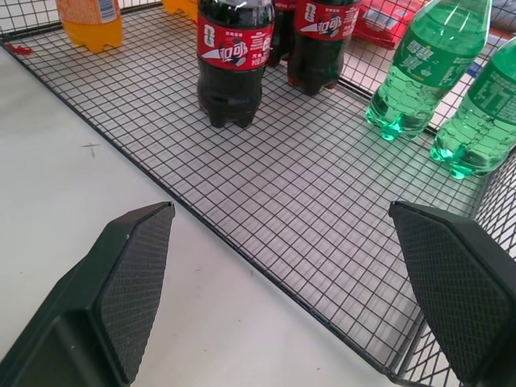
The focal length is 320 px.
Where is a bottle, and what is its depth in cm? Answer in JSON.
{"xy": [445, 36], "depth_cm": 25.2}
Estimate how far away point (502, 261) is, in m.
0.063
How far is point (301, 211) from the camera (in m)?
0.258
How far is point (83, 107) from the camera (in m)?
0.300
